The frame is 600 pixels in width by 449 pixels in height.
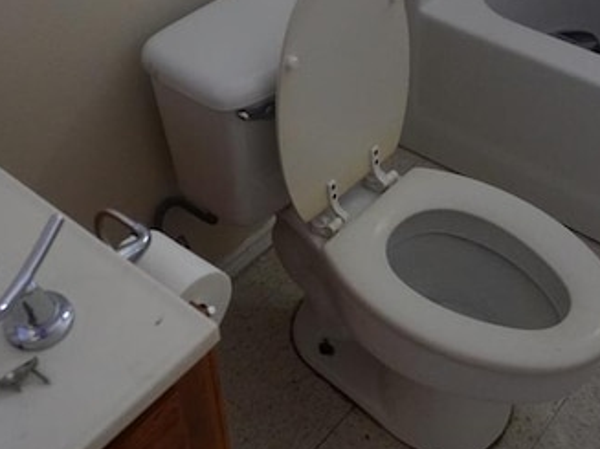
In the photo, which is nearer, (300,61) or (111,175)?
(300,61)

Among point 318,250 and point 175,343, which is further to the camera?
point 318,250

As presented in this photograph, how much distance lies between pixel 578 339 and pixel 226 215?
1.88 ft

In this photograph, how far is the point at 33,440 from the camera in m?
0.46

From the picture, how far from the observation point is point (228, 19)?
3.33 feet

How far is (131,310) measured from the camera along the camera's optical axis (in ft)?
1.74

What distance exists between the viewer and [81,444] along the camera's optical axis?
459 millimetres

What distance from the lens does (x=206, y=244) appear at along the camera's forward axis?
1446 mm

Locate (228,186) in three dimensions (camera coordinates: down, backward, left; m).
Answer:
(-0.06, -1.07, 0.12)

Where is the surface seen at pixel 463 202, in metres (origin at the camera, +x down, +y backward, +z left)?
(-0.04, -1.19, -0.28)

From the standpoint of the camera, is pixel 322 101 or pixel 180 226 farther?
pixel 180 226

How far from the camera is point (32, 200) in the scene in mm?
620

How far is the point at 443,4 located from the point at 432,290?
73 cm

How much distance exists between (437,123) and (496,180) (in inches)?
8.3

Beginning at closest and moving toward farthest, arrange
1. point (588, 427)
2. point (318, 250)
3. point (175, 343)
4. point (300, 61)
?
point (175, 343)
point (300, 61)
point (318, 250)
point (588, 427)

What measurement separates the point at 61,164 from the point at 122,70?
0.18 meters

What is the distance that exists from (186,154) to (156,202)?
0.19 m

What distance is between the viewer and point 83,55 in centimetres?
97

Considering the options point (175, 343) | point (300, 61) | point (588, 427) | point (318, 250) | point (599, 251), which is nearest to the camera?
point (175, 343)

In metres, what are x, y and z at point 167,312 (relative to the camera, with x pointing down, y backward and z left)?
(0.07, -0.53, 0.11)

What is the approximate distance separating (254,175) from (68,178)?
30 centimetres

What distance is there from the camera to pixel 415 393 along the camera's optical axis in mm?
1275

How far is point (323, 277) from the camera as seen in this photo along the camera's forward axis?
1.17 metres
